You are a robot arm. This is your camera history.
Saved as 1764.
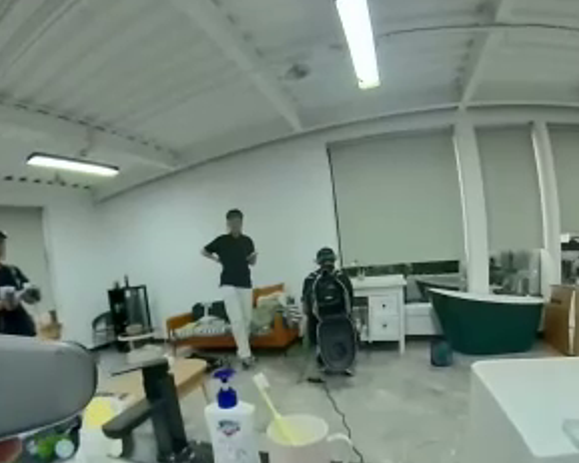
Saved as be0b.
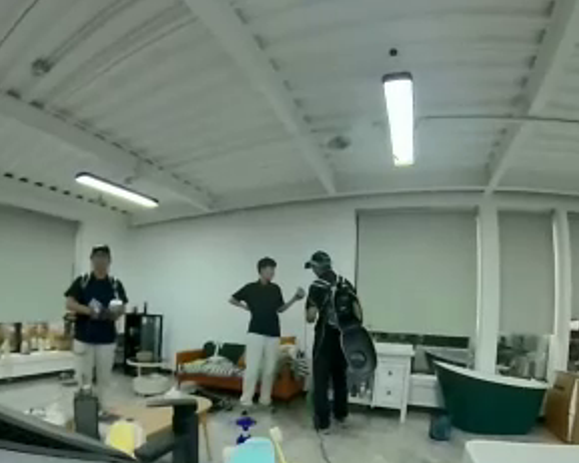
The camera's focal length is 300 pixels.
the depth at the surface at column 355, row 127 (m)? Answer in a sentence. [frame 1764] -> It's about 3.85 metres away.
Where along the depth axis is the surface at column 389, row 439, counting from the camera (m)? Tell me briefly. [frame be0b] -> Depth: 2.20 metres.
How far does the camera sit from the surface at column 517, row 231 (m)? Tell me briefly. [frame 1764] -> Looks like 3.23 metres.
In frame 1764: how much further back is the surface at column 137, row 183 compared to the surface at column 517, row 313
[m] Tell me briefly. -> by 1.97 metres
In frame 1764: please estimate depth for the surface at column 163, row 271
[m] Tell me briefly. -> 4.39 metres, roughly.
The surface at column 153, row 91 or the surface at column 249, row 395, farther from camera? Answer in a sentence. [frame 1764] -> The surface at column 153, row 91, it's more distant.
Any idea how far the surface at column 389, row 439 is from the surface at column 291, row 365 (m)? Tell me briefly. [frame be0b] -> Around 1.48 metres.
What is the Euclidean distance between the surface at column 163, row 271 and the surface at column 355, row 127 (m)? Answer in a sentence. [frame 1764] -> It's about 3.35 metres.
